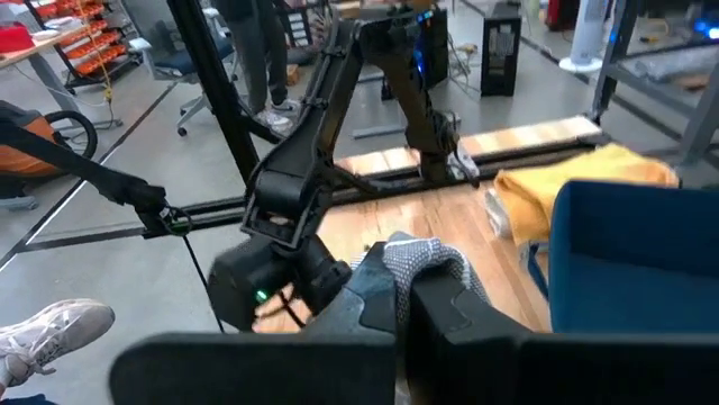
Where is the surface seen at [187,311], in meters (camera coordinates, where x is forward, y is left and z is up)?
(1.516, 0.722, -0.461)

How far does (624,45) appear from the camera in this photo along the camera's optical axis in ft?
5.76

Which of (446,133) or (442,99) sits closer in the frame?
(446,133)

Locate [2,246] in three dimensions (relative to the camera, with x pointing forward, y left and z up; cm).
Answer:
(208.8, 206.6, -26.6)

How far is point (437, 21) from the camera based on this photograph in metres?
2.64

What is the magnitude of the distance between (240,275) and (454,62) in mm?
3264

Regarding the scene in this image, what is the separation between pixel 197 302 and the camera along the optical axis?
1.55 m

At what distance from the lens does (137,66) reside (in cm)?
470.5

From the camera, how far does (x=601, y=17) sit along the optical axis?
253.7cm

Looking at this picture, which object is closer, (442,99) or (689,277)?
(689,277)

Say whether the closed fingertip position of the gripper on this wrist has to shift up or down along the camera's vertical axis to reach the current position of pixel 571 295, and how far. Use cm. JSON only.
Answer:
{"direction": "down", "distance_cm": 11.0}

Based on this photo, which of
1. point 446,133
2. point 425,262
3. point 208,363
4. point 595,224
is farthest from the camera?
point 446,133

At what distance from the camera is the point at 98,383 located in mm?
1309

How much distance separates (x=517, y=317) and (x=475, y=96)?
2479 mm

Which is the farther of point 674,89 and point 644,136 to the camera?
point 644,136

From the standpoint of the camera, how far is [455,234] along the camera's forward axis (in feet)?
2.13

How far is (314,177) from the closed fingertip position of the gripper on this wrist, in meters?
0.27

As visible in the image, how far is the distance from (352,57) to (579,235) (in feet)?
1.35

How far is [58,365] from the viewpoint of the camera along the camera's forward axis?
54.91 inches

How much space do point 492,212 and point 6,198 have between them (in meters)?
3.13

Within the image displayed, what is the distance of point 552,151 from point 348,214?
46.7cm

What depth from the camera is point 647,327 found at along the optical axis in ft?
1.49

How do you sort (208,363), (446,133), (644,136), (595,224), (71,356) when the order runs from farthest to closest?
(644,136)
(71,356)
(446,133)
(595,224)
(208,363)

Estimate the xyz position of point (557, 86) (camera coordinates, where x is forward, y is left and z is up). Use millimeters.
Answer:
(2623, -1450, 838)

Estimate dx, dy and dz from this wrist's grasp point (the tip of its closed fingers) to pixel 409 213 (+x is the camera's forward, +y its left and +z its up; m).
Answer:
(0.604, -0.089, -0.005)

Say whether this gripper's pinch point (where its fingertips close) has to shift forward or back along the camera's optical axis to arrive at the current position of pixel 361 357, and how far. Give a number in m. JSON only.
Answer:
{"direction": "back", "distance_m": 0.076}

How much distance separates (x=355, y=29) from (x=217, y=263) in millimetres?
286
